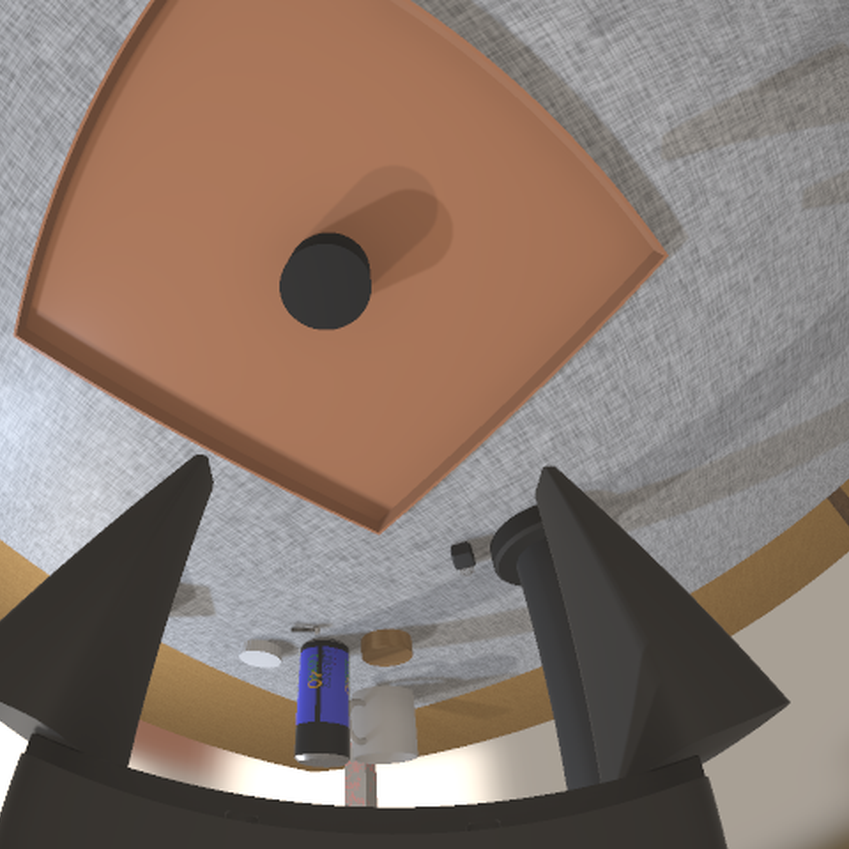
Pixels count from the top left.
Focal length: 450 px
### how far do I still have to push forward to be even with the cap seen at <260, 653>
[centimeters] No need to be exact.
About 13 centimeters

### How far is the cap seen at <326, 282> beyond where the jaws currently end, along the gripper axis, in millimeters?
About 92 millimeters

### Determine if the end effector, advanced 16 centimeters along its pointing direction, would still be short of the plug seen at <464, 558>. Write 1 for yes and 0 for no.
0

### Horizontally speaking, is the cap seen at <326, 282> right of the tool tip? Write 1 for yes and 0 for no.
0

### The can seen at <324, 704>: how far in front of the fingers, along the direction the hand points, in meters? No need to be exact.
About 0.07 meters

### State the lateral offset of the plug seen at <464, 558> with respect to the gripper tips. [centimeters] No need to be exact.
Right 7 centimeters

